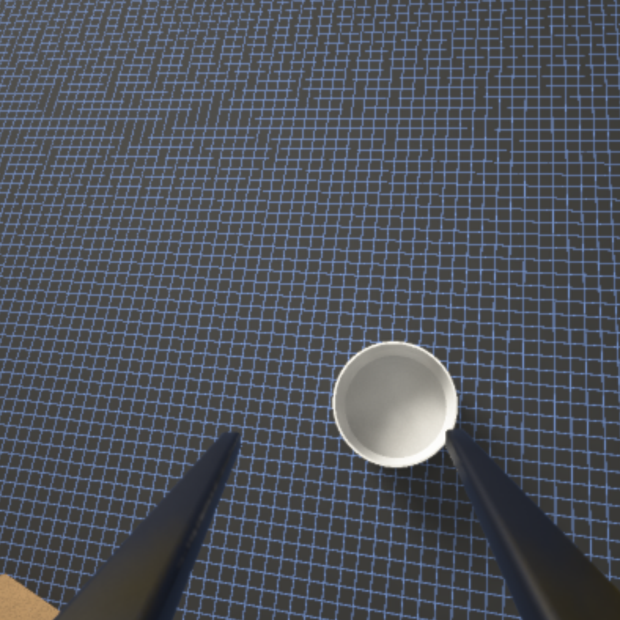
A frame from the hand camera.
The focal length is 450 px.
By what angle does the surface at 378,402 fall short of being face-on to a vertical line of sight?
0 deg
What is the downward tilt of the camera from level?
70 deg
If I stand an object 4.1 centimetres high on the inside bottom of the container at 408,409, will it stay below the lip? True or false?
false
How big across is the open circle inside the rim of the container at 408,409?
6.1 centimetres
